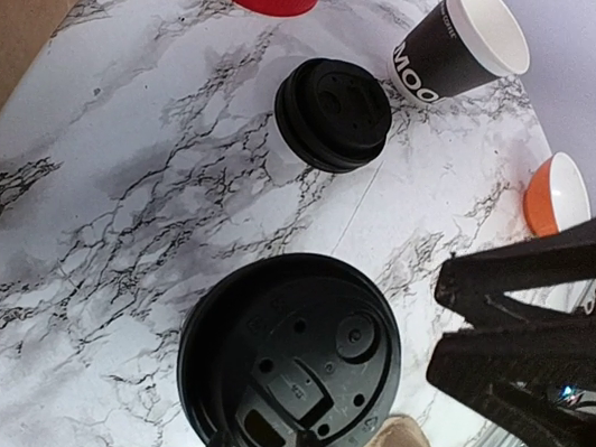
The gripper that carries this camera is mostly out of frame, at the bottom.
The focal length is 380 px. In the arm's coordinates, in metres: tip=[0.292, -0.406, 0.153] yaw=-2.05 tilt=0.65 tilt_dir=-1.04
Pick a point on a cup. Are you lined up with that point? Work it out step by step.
Cup: pixel (469, 43)
Where the gripper would land if it went straight down: (240, 422)
Offset right in the image ~ 0.178 m
Offset up in the image ~ 0.211 m
Image right, in the arm's axes = (cos(yaw), sin(yaw)) = (cos(-2.05), sin(-2.05)) = (-0.461, -0.887)
Image up, in the arm's axes = (-sin(yaw), cos(yaw)) = (0.887, -0.461)
Move = offset right * image right + offset up * image up = 0.178 * (-0.461, -0.887) + 0.211 * (0.887, -0.461) = (0.105, -0.255) m
Target = tip + move = (0.292, -0.406) + (0.105, -0.255) = (0.397, -0.661) m
Distance to move = sqrt(0.105**2 + (-0.255)**2) = 0.276 m
Lined up (within 0.02 m)? 0.276 >= 0.02, so no
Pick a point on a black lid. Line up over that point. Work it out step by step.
Black lid: pixel (333, 110)
Where the gripper would land if it went straight down: (240, 422)
Offset right in the image ~ 0.097 m
Offset up in the image ~ 0.164 m
Image right, in the arm's axes = (cos(yaw), sin(yaw)) = (cos(-2.05), sin(-2.05)) = (-0.461, -0.887)
Image up, in the arm's axes = (-sin(yaw), cos(yaw)) = (0.887, -0.461)
Move = offset right * image right + offset up * image up = 0.097 * (-0.461, -0.887) + 0.164 * (0.887, -0.461) = (0.101, -0.162) m
Target = tip + move = (0.292, -0.406) + (0.101, -0.162) = (0.393, -0.568) m
Distance to move = sqrt(0.101**2 + (-0.162)**2) = 0.191 m
Lined up before moving (within 0.02 m)? 0.191 >= 0.02, so no
